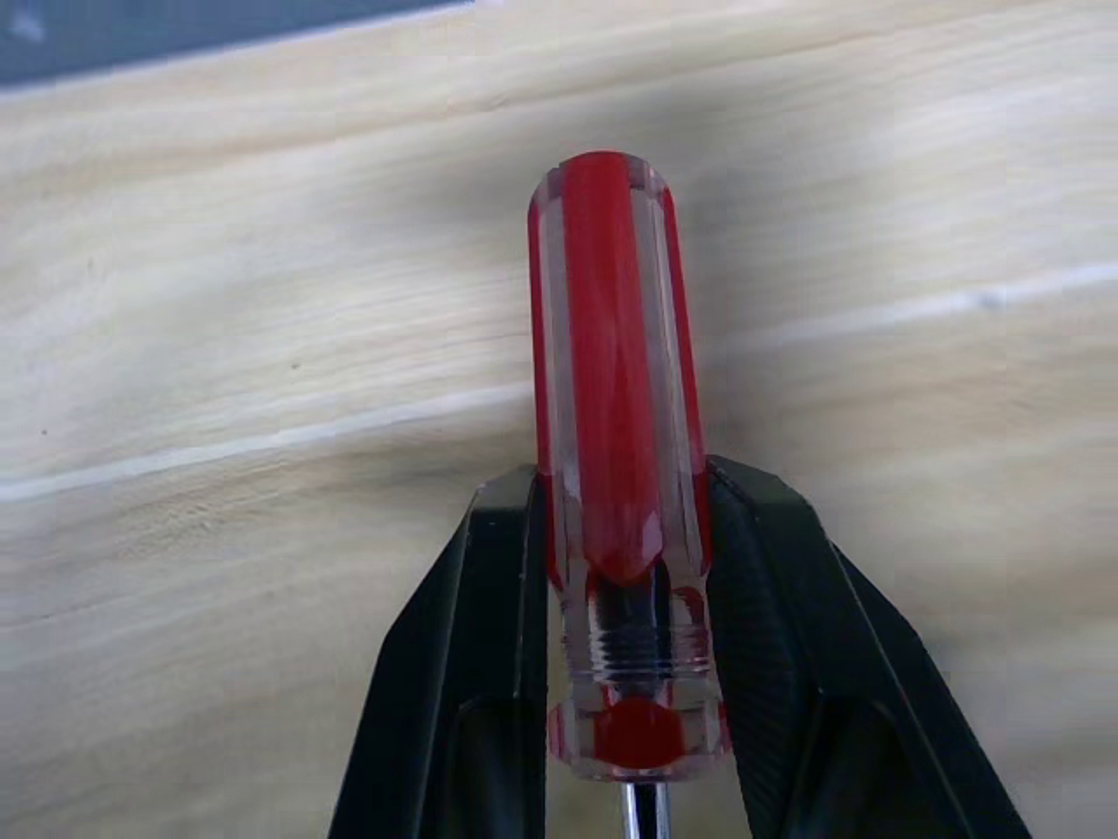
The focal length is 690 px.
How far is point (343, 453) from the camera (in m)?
0.129
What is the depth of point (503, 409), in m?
0.129
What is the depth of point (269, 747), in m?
0.114
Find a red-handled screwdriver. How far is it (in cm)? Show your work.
Pixel: (615, 455)
Edge pixels: (591, 153), (642, 779)
Apparent size = √((642 − 591)² + (779 − 153)²) = 628 px
Actual size ≈ 8.5 cm
Depth = focal length × actual size ÷ apparent size = 690 × 8.5 ÷ 628 = 9.3 cm
